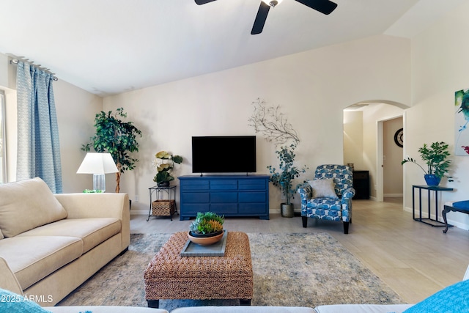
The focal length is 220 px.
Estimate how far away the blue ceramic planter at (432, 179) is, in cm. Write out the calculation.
Opposite edges: (424, 178), (441, 178)
Real span ≈ 26.4 cm
Apparent span = 441 - 424 = 17 px
Depth = focal length × real span / apparent span = 220 × 26.4 / 17 = 341.6 cm
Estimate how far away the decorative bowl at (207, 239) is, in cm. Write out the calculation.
Opposite edges: (187, 236), (222, 236)
Real span ≈ 27.1 cm
Apparent span = 222 - 187 = 35 px
Depth = focal length × real span / apparent span = 220 × 27.1 / 35 = 170.3 cm
